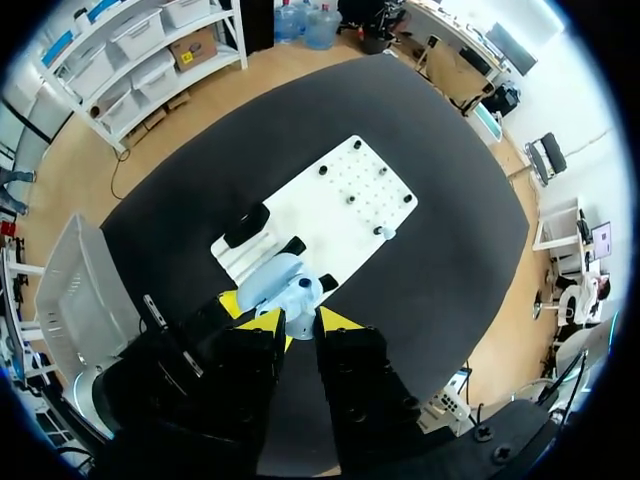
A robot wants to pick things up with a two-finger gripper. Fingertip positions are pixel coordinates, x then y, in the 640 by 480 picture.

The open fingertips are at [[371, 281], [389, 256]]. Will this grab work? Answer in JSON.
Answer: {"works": false, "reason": "misses"}

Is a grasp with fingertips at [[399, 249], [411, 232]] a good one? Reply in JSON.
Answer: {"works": false, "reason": "misses"}

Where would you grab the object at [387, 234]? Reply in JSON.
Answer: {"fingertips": [[373, 243], [386, 225]]}

